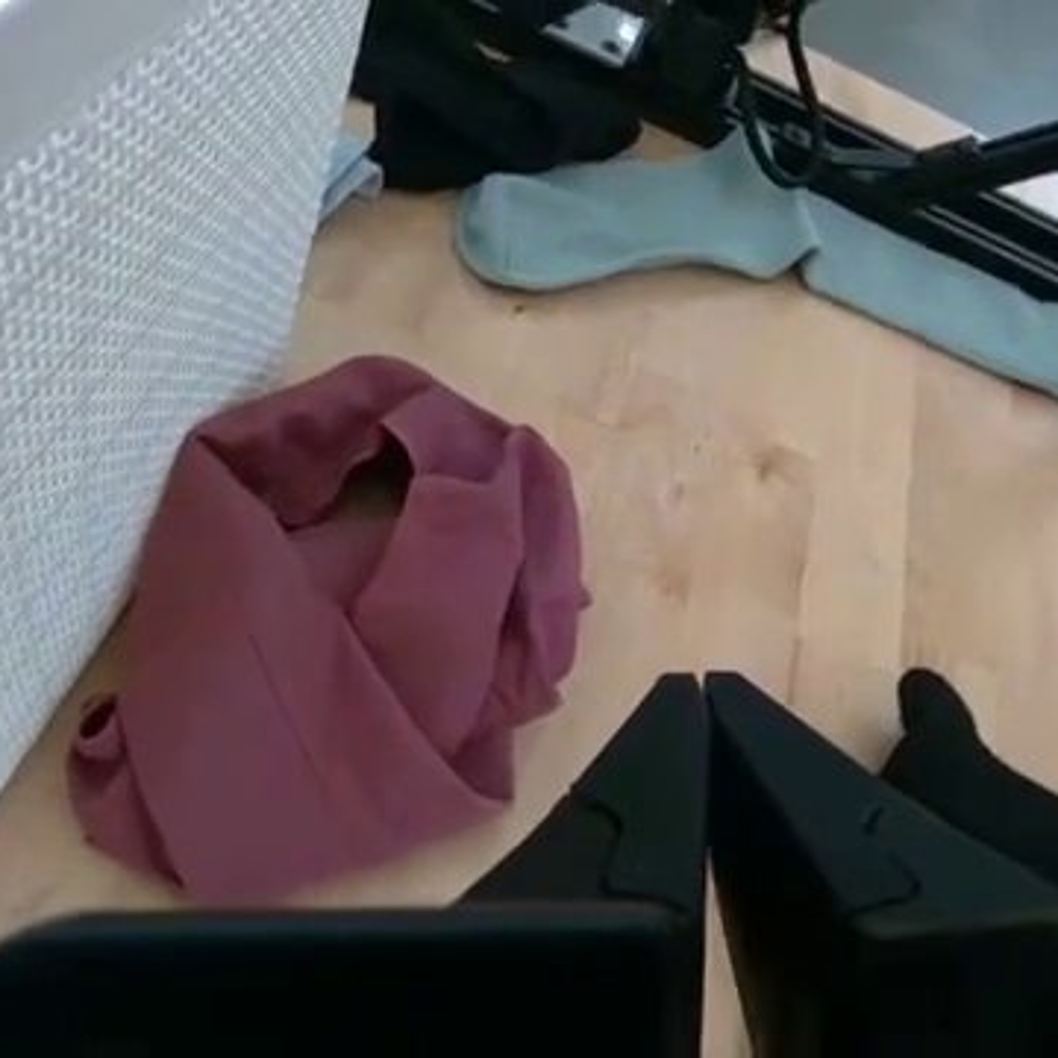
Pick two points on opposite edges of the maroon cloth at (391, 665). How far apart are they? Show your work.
Actual size ≈ 12.1 cm
Endpoints: (142, 569), (529, 718)
Size in pixels = sqrt((529 - 142)^2 + (718 - 569)^2) = 415 px
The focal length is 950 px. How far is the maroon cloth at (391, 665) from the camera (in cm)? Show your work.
Depth = focal length * actual size / size in pixels = 950 * 12.1 / 415 = 27.7 cm
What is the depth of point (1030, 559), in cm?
45.1
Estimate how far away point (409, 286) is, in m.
0.414
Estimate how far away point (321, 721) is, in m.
0.265
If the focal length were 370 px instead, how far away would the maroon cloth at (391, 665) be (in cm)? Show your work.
Depth = focal length * actual size / size in pixels = 370 * 12.1 / 415 = 10.8 cm
